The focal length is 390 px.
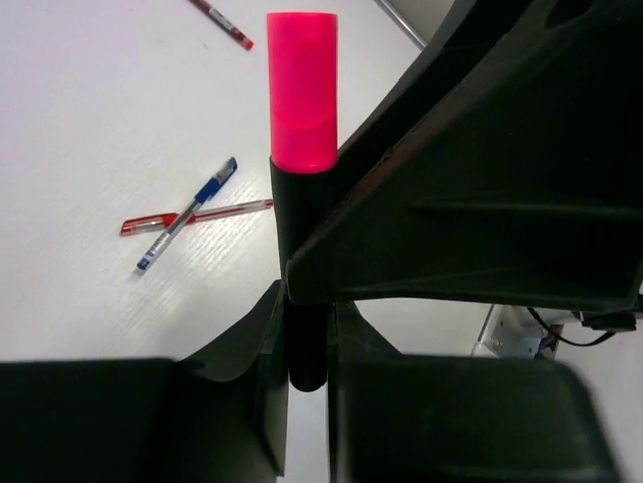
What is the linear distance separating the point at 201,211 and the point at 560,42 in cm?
35.3

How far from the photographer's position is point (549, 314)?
1.648 ft

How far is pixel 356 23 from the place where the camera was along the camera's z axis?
0.55 metres

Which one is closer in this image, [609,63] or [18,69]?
[609,63]

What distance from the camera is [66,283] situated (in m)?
0.32

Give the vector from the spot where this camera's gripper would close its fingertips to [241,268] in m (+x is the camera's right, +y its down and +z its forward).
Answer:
(-0.076, 0.007, 0.241)

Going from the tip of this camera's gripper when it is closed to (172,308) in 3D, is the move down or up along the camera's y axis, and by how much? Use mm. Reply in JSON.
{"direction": "down", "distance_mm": 41}

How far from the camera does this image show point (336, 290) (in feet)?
0.32

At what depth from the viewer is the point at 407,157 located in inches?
3.27

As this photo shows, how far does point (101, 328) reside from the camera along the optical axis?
1.065 feet

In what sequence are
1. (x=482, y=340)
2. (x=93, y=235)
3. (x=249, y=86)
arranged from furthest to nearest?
(x=482, y=340)
(x=249, y=86)
(x=93, y=235)

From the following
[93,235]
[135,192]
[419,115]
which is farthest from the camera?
[135,192]

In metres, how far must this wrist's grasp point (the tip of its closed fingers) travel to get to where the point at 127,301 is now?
0.25

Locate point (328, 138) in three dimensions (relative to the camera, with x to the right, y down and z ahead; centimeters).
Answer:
(0.1, -2.3, 8.9)

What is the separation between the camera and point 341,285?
0.10m

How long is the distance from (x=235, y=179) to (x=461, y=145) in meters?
0.35

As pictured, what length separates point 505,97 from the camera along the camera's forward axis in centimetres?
7.5

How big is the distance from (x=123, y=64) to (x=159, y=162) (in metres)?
0.11

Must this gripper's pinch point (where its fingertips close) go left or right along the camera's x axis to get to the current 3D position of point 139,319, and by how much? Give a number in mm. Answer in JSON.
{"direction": "left", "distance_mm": 154}

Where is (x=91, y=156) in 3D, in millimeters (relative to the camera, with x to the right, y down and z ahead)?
(-211, -77, 353)

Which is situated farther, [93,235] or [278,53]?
[93,235]

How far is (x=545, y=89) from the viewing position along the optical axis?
0.07 metres

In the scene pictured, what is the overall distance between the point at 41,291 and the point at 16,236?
48 millimetres

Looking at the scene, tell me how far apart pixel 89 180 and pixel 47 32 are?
0.485 ft

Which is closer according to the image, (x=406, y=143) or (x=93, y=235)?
(x=406, y=143)

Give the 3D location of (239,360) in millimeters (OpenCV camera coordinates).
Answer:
(-17, 23, 76)

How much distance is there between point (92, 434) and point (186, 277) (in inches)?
13.92
